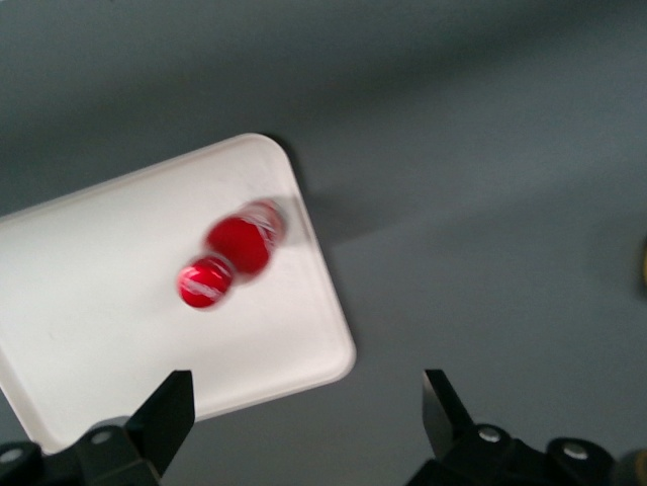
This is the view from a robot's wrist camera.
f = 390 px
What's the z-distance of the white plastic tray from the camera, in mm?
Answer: 403 millimetres
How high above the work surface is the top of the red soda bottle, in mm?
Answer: 165 millimetres
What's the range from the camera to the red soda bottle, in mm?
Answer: 258 millimetres
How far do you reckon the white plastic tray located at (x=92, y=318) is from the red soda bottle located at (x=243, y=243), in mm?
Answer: 251 millimetres
